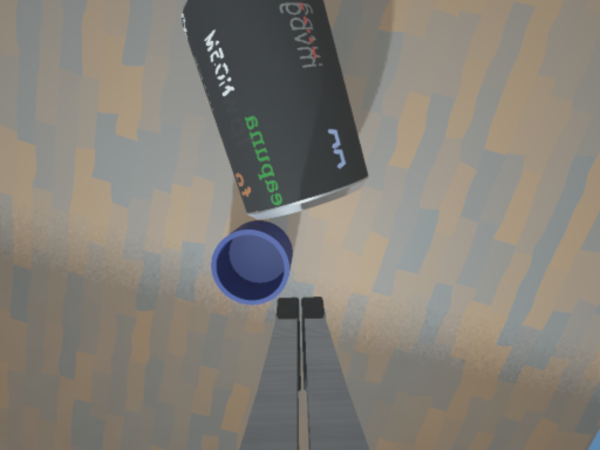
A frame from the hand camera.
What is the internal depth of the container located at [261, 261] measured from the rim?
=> 2.9 cm.
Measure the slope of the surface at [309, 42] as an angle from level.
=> 37°.
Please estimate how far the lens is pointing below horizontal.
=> 78°.
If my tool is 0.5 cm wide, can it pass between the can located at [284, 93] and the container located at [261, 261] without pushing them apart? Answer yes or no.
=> Yes.
